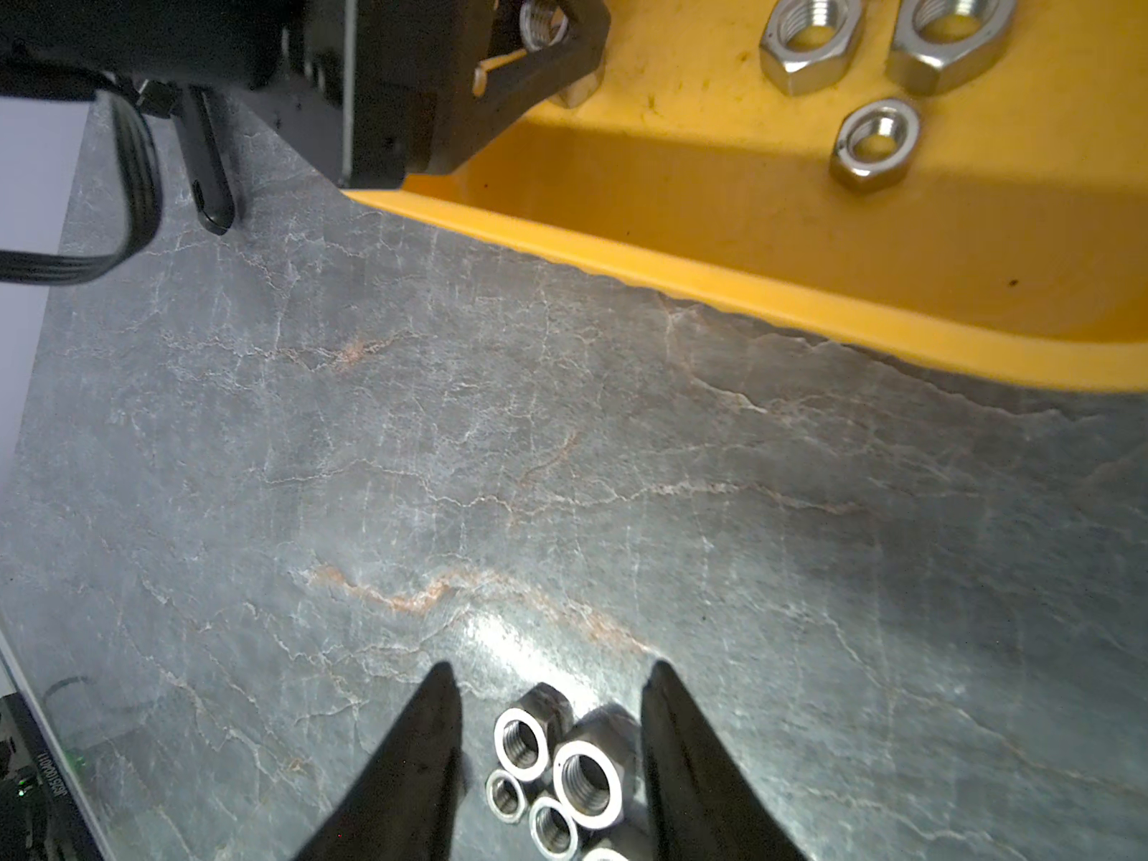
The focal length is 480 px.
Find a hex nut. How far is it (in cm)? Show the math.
Pixel: (889, 118)
Edge pixels: (839, 132), (911, 157)
Span in the image = √((911 - 839)² + (157 - 132)²) = 76 px
Real span ≈ 1.9 cm
Depth = focal length × real span / span in the image = 480 × 1.9 / 76 = 12.0 cm
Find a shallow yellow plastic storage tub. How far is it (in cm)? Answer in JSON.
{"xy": [1037, 264], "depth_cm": 11.4}
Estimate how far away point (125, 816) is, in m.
0.302
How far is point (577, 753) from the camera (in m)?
0.155
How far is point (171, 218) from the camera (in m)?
0.324
